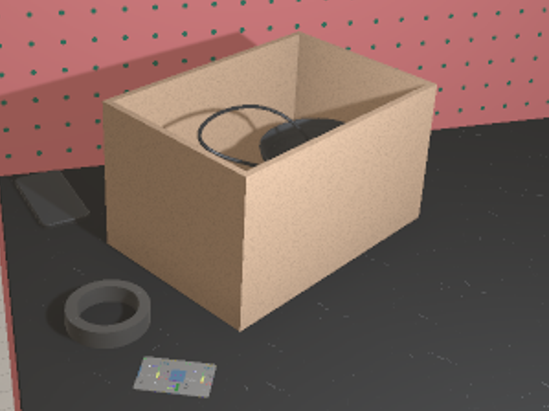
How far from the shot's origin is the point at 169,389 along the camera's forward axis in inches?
42.59

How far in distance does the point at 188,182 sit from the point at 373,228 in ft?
1.028

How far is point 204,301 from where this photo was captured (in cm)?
120.3

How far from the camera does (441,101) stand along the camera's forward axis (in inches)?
75.41

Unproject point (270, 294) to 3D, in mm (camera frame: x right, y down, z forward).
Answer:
(-4, 111, 1192)

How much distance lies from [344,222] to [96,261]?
0.338 m

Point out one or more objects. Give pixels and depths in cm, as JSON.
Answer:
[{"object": "card", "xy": [175, 377], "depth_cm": 110.0}, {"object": "phone", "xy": [52, 199], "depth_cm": 139.2}]

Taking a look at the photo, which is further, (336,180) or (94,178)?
(94,178)

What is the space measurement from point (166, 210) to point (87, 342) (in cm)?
18.5

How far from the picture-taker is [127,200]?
124.4 cm

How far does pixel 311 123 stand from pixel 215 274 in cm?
33.7

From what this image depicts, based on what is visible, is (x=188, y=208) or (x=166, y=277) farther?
(x=166, y=277)

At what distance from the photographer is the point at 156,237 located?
1226 mm

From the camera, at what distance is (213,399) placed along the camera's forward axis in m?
1.074

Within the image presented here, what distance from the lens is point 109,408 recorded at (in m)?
1.055

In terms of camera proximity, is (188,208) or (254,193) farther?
(188,208)

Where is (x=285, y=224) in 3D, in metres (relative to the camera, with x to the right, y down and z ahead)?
(0.013, 0.023, 1.153)

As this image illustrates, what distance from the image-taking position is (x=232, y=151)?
142.6 cm
